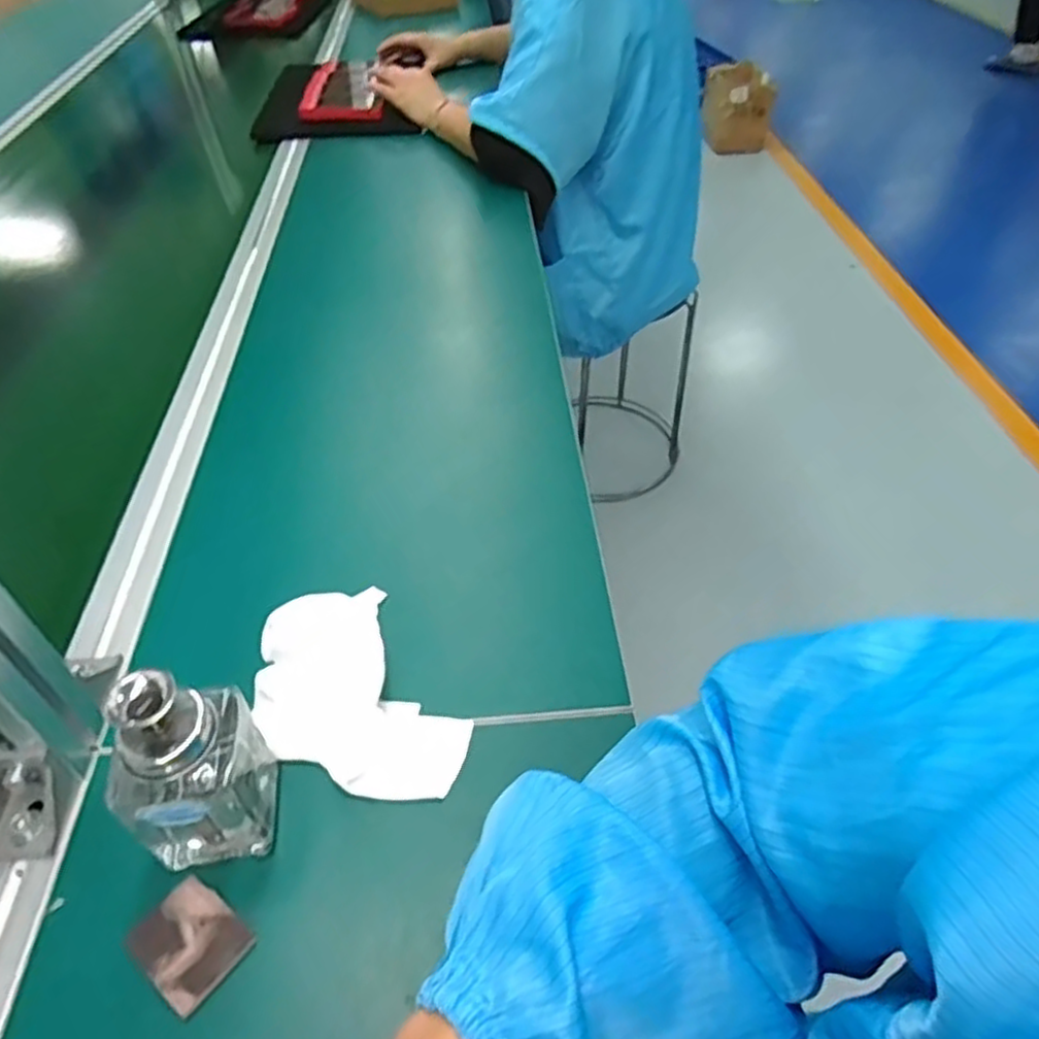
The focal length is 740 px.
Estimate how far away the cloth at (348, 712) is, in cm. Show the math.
Edge pixels: (253, 720), (473, 720)
Physical size ≈ 12.4 cm
Size in pixels = 473 - 253 = 220 px
Depth = focal length * physical size / size in pixels = 740 * 12.4 / 220 = 41.7 cm
